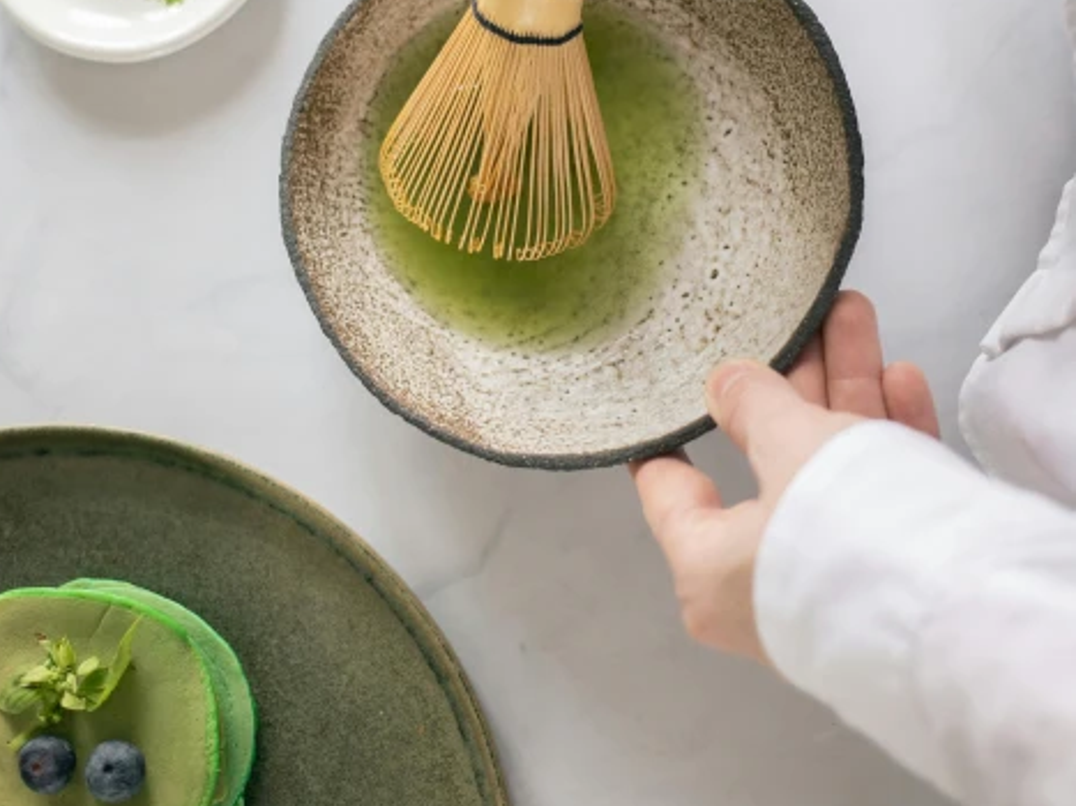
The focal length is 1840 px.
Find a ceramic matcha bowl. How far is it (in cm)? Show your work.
Location: (664, 229)
Edge pixels: (328, 335), (844, 81)
Apparent span = sqrt((844 - 328)^2 + (335 - 81)^2) = 575 px
Physical span: about 15.7 cm
Distance = focal length * physical span / apparent span = 1840 * 15.7 / 575 = 50.2 cm
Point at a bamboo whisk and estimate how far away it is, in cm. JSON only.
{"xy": [517, 79], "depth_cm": 48.9}
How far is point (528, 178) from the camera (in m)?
0.529
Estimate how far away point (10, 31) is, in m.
0.554
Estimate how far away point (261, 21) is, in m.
0.544
